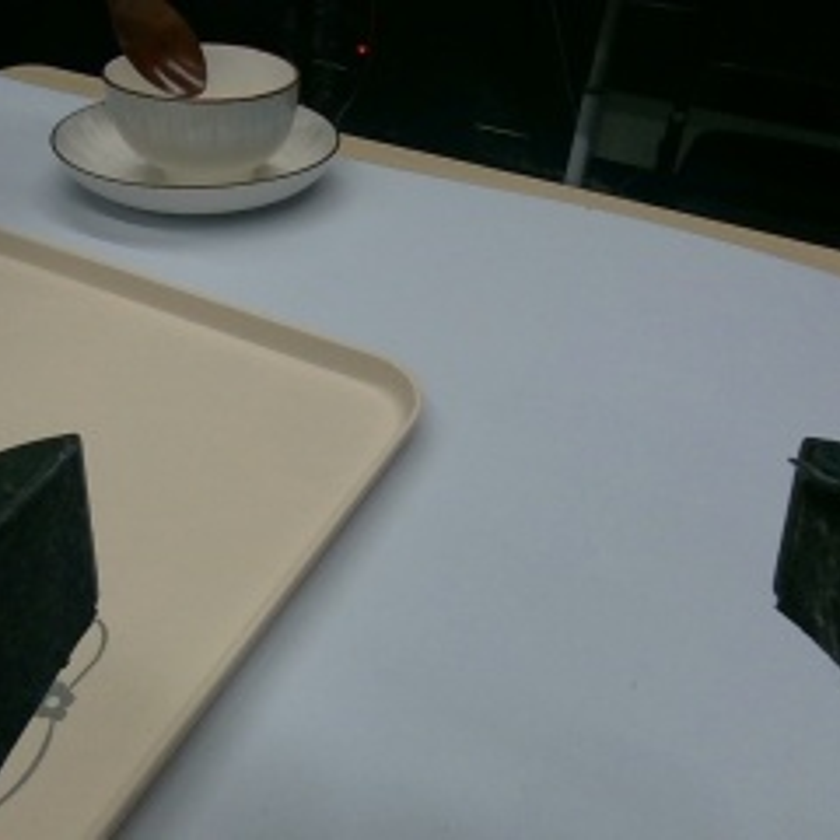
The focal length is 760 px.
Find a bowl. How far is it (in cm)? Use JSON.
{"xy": [208, 134], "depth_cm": 42.5}
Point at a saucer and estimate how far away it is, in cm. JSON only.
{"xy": [302, 162], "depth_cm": 47.9}
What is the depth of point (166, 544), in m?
0.259
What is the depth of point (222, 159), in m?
0.439
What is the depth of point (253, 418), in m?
0.314
